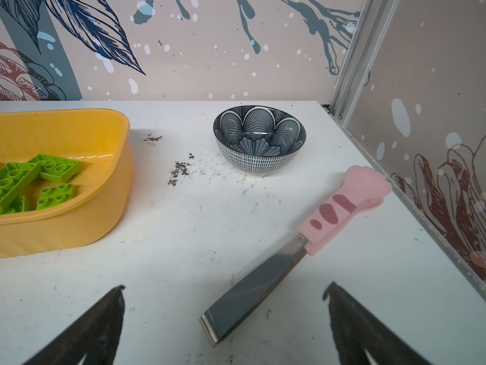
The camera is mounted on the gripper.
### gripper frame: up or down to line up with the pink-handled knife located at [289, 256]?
Down

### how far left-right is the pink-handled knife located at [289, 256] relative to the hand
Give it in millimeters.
Right: 55 millimeters

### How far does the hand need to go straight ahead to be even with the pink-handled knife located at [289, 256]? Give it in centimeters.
6.7 centimeters

